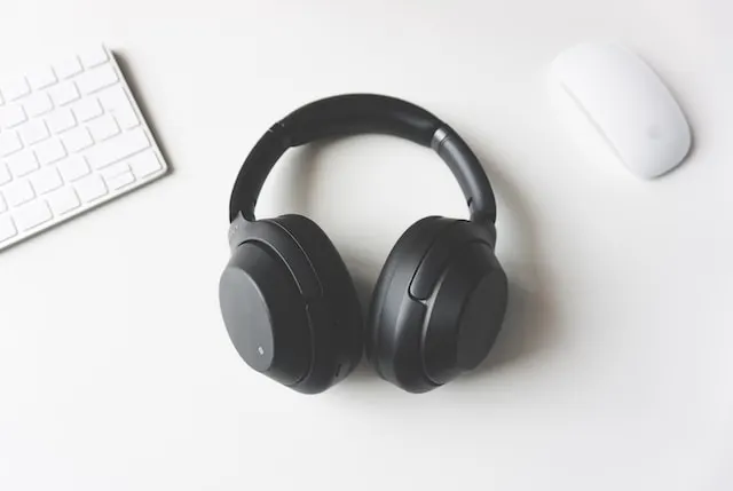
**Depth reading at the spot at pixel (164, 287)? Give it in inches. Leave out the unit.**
33.4

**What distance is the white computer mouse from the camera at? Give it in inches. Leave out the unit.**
32.5

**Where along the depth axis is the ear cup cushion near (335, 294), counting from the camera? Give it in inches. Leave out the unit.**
29.8

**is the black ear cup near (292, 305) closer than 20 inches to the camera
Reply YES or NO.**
NO

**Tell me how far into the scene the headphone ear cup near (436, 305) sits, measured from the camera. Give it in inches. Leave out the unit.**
29.4

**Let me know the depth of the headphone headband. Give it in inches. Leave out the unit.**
33.1

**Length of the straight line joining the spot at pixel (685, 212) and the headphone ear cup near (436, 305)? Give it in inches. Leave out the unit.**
7.7

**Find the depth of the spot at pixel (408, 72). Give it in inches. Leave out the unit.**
34.6

